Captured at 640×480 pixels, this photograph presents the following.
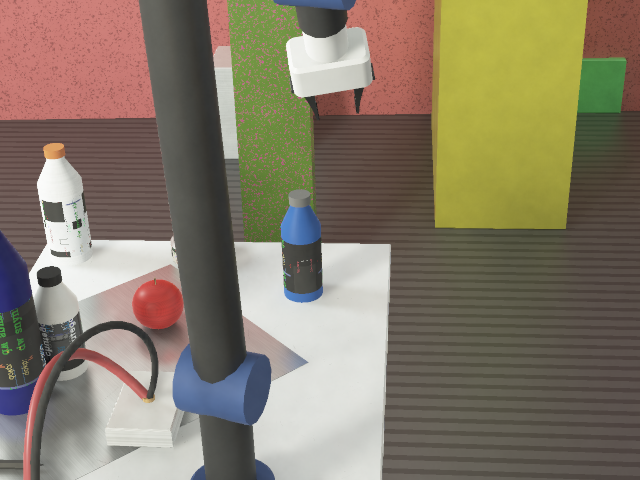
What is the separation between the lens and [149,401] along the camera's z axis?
1286mm

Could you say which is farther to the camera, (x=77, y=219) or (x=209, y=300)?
(x=77, y=219)

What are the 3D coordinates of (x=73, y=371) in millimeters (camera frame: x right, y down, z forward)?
(-319, 170, 1375)

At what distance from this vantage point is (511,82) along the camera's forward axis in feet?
9.607

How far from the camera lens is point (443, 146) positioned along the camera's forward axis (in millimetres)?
3039

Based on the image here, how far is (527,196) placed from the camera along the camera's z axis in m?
3.096

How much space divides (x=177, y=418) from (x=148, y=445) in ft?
0.153

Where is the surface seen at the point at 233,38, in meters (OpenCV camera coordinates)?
(-0.207, -0.483, 2.552)

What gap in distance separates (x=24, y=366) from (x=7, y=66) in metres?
2.831

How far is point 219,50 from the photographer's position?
3623mm

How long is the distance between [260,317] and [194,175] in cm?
59.4

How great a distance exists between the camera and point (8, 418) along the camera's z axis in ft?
4.304

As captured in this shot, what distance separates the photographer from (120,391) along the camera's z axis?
4.304 ft

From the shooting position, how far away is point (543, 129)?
2989 millimetres

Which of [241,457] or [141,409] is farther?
[141,409]

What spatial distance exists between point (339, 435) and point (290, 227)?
329 mm

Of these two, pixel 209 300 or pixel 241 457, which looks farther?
pixel 241 457
